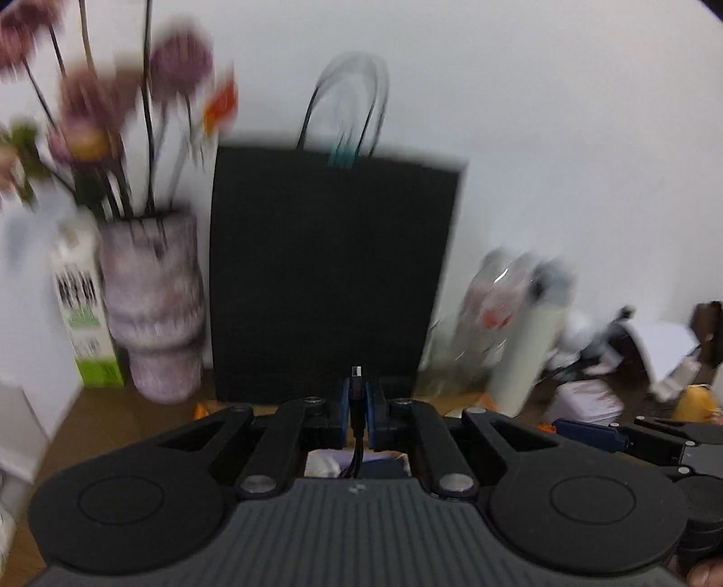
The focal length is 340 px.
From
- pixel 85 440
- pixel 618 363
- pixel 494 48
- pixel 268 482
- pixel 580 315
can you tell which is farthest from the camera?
pixel 618 363

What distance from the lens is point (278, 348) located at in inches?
14.76

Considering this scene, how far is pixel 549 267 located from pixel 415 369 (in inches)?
8.27

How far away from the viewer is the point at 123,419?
0.336 meters

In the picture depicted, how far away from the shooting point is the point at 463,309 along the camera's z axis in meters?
0.510

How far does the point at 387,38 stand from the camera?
0.323 m

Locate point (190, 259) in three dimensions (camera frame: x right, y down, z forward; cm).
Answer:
(-18.7, -4.8, 33.9)

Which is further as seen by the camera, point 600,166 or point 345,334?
point 600,166

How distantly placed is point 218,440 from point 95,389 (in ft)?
1.508

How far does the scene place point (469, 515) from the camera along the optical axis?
0.049 metres

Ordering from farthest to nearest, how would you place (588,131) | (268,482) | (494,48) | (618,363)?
(618,363) → (588,131) → (494,48) → (268,482)

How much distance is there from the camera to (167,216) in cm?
30.6

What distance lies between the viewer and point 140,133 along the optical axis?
301mm

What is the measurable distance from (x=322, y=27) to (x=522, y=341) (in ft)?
1.542

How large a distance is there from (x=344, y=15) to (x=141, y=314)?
1.397 ft

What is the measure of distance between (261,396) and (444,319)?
296 mm

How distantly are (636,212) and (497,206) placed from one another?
1.144ft

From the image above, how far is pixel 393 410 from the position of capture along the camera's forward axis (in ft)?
0.336

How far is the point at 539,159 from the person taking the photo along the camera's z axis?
0.419 metres

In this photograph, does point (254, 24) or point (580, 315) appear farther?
point (580, 315)

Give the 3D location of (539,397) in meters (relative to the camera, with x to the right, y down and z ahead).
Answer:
(0.306, 0.160, 0.496)

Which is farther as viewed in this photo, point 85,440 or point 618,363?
point 618,363

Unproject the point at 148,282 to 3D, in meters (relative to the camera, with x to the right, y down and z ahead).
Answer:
(-0.220, -0.021, 0.303)
